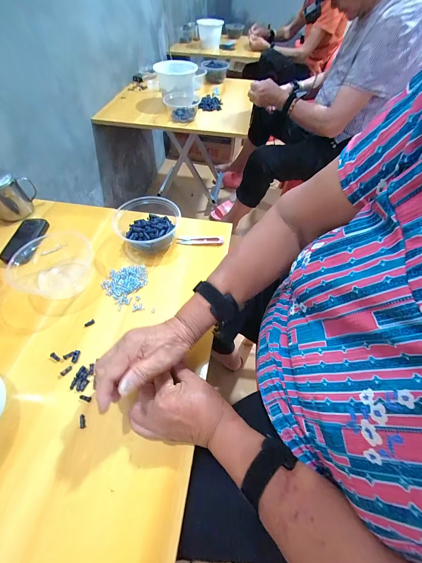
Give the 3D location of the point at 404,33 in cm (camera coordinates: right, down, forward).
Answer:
(54.8, -70.2, 64.4)

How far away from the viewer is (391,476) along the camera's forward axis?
0.147 meters

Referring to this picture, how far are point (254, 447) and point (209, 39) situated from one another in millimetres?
2047

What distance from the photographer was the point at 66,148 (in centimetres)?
101.4

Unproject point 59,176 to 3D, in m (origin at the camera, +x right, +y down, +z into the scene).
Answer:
(-0.726, -0.504, 1.090)

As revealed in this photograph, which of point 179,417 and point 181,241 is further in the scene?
point 181,241

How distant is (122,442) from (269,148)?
1.004m

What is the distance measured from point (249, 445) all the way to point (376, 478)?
0.124 meters

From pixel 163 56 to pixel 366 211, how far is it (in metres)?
1.883

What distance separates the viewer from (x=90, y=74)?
0.949 meters

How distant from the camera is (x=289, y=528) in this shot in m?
0.190

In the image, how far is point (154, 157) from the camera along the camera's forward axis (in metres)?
1.460

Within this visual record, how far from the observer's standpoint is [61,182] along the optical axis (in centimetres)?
111.5

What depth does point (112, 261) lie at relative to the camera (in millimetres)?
475

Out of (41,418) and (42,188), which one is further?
(42,188)

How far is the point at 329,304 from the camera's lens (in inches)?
8.20

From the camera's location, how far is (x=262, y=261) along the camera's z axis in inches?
12.10

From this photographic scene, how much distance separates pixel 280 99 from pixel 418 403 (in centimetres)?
105.0

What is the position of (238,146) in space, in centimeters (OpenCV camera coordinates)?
(19.0, -93.6, 158.0)

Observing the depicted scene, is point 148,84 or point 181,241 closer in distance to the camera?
point 181,241

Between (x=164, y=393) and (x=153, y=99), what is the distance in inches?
44.79

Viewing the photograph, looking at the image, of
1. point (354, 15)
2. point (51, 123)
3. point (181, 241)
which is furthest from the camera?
point (51, 123)

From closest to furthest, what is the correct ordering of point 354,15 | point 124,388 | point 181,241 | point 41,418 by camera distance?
point 124,388
point 41,418
point 181,241
point 354,15
